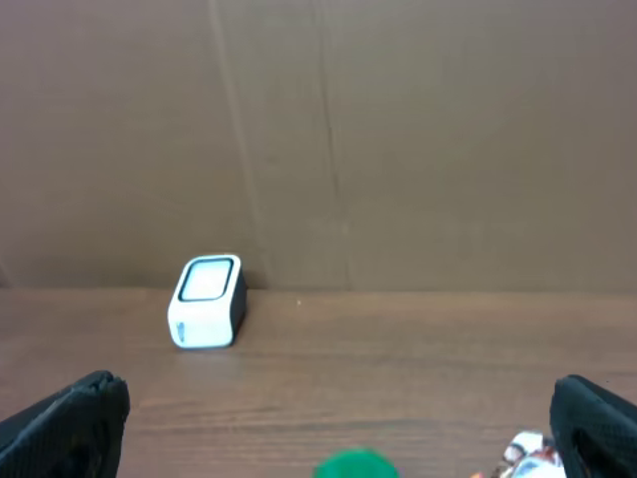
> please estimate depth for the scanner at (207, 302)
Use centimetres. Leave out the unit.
60.3
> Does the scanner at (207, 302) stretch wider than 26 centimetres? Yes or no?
No.
